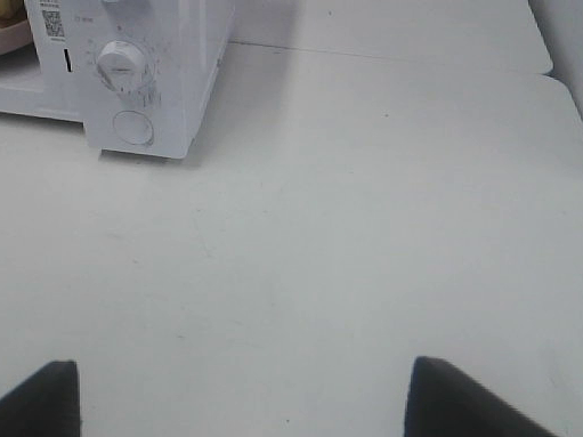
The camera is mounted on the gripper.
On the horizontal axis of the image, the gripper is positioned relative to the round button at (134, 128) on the right.
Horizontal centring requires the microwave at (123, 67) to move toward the right.
